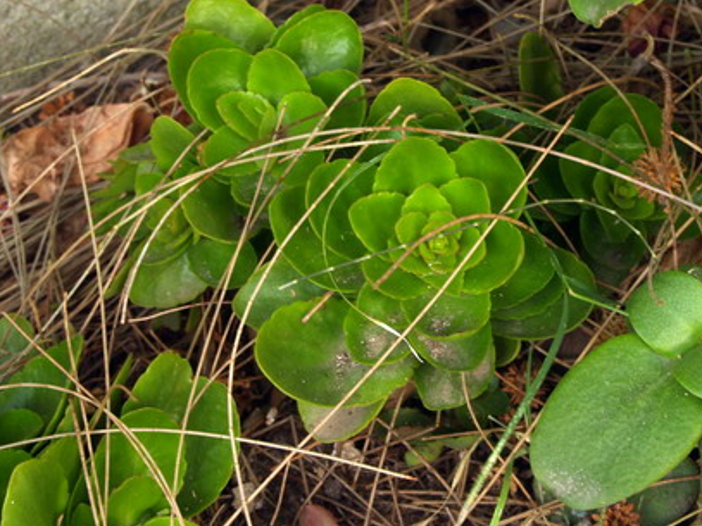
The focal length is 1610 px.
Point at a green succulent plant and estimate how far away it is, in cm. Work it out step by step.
Location: (228, 142)
Endpoints: (131, 300), (314, 7)
Apparent size = √((314 - 131)² + (300 - 7)²) = 345 px
Actual size ≈ 8.2 cm
Distance = focal length · actual size / apparent size = 1610 · 8.2 / 345 = 38.3 cm
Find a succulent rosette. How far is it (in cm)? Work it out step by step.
Location: (406, 280)
Endpoints: (257, 342), (526, 228)
Apparent size = √((526 - 257)² + (342 - 228)²) = 292 px
Actual size ≈ 6.5 cm
Distance = focal length · actual size / apparent size = 1610 · 6.5 / 292 = 35.8 cm
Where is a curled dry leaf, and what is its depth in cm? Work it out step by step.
Location: (71, 147)
Endpoints: (7, 176), (150, 112)
Apparent size = √((150 - 7)² + (176 - 112)²) = 157 px
Actual size ≈ 4.5 cm
Distance = focal length · actual size / apparent size = 1610 · 4.5 / 157 = 46.1 cm
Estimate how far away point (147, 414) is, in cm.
37.5
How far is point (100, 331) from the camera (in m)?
0.424
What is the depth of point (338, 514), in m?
0.395
